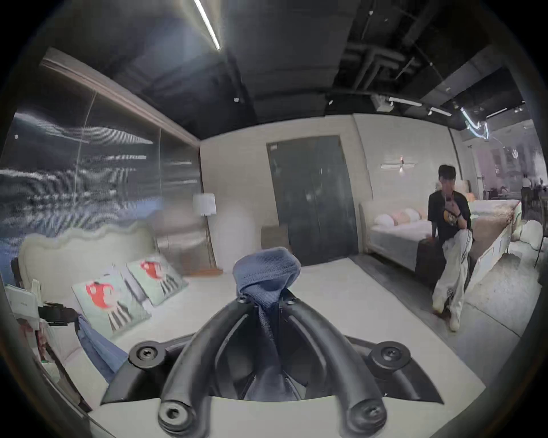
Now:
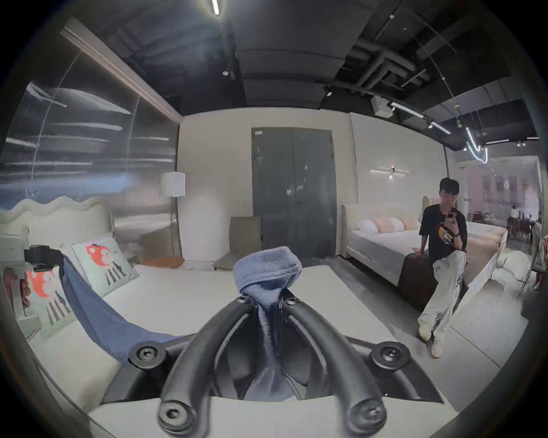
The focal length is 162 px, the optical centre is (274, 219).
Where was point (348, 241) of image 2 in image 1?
[368, 237]
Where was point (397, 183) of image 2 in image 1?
[408, 175]
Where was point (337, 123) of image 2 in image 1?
[343, 126]
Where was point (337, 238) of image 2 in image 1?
[358, 235]
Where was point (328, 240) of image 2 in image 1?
[350, 239]
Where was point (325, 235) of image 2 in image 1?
[347, 234]
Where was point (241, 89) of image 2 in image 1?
[252, 110]
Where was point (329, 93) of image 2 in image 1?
[330, 102]
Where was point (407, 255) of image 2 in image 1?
[419, 241]
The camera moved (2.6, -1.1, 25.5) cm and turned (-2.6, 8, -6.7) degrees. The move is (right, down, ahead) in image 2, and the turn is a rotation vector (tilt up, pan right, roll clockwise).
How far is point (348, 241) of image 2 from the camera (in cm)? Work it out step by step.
Match in image 1: (368, 237)
Lens distortion: too large to triangulate
Estimated depth ≈ 253.6 cm
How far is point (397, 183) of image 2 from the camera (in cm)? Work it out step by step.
Match in image 1: (408, 175)
Lens distortion: too large to triangulate
Estimated depth ≈ 267.9 cm
